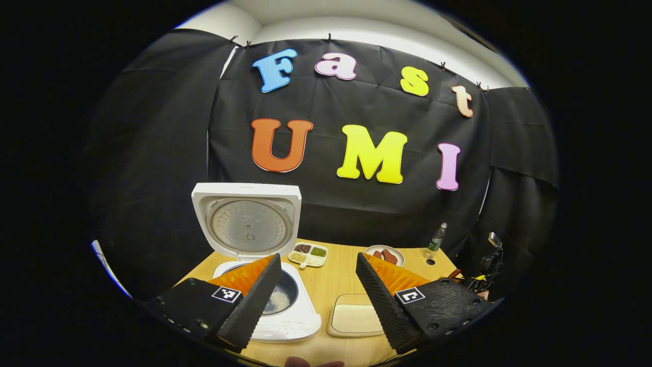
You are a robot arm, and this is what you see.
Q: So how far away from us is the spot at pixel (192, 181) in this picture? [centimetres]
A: It's 60.9 centimetres away.
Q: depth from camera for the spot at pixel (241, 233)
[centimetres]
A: Maybe 32.9 centimetres.
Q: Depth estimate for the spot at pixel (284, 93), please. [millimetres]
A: Depth: 698 millimetres.
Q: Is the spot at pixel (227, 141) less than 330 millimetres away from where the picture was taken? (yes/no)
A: No
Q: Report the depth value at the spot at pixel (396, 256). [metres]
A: Roughly 0.624 metres.
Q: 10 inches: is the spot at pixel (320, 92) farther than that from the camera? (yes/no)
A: Yes
